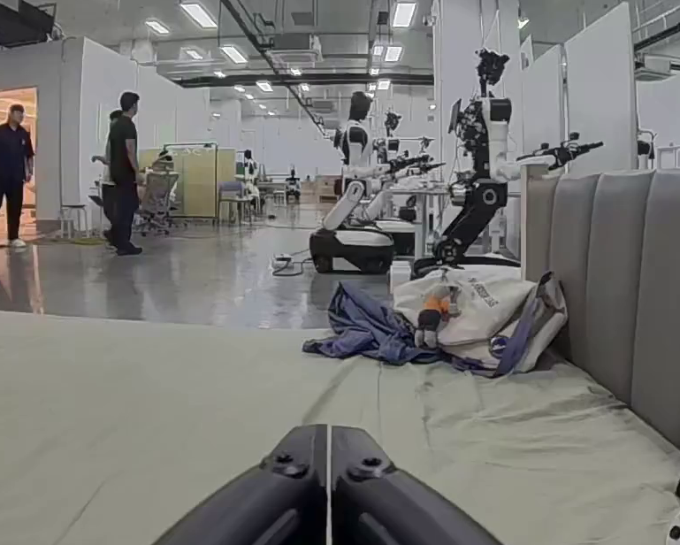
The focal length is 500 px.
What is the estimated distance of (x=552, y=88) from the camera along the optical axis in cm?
332.3

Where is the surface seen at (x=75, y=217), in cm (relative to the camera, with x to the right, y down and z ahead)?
(-374.1, -72.4, 646.3)

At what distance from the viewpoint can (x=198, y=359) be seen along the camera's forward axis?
92.1cm

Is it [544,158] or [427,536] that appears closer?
[427,536]

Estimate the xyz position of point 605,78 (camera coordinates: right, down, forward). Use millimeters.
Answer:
(1542, -1086, 2498)

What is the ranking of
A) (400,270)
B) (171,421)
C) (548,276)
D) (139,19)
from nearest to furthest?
(171,421) → (548,276) → (400,270) → (139,19)

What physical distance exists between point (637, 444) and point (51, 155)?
7729 millimetres

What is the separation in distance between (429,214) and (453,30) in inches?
115.62

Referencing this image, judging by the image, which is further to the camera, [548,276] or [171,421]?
[548,276]

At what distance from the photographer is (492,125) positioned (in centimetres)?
240.8

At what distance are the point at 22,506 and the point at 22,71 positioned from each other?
8026 millimetres

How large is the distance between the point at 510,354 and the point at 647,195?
0.36m

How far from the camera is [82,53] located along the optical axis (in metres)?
6.21

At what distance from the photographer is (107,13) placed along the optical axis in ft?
21.87

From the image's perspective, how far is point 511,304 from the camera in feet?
2.97

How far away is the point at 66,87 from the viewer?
6309mm

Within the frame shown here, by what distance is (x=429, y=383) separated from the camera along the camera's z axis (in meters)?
0.81

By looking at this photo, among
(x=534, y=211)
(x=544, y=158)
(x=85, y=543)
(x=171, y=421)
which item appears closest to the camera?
(x=85, y=543)

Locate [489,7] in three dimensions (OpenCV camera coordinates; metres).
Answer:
(1.926, -3.321, 5.613)

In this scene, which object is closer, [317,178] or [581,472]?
[581,472]

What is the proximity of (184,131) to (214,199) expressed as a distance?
1188mm

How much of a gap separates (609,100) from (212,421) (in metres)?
2.76

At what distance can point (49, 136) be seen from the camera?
6.43 m
